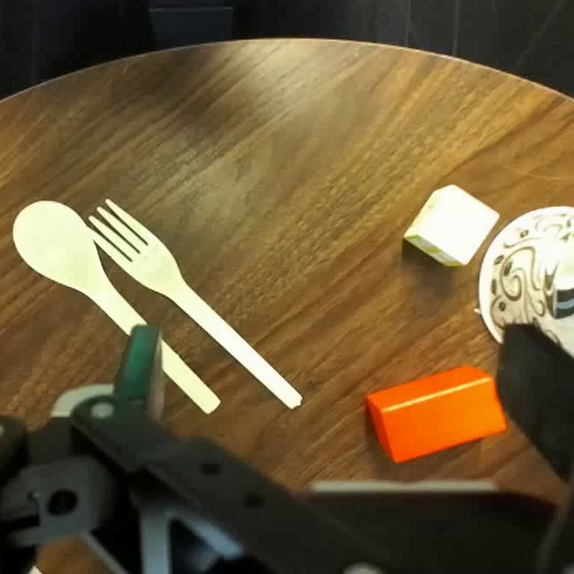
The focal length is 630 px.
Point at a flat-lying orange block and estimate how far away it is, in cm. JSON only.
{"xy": [437, 412], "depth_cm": 32.1}
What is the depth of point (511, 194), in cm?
34.0
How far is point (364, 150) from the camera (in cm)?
33.9
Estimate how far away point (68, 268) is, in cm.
34.2
